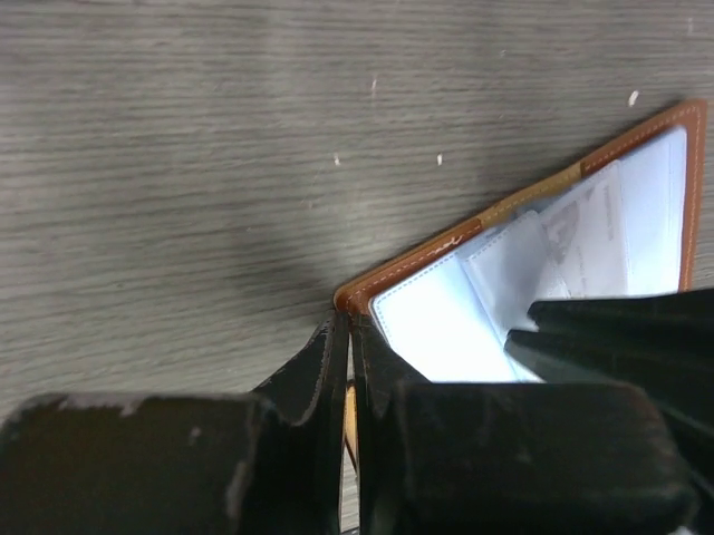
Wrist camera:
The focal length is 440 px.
measured depth of the spot at pixel 694,212: 19 cm.
less depth (the spot at pixel 565,87 vs the spot at pixel 677,262): The spot at pixel 565,87.
farther target (the spot at pixel 155,246, the spot at pixel 343,503): The spot at pixel 343,503.
est. distance the spot at pixel 123,91 to the spot at pixel 279,294: 7 cm.
range to the spot at pixel 279,294: 14 cm.
Euclidean distance the spot at pixel 155,246 to the spot at pixel 677,262: 22 cm.
distance the spot at pixel 343,503 to the spot at pixel 694,212: 20 cm.
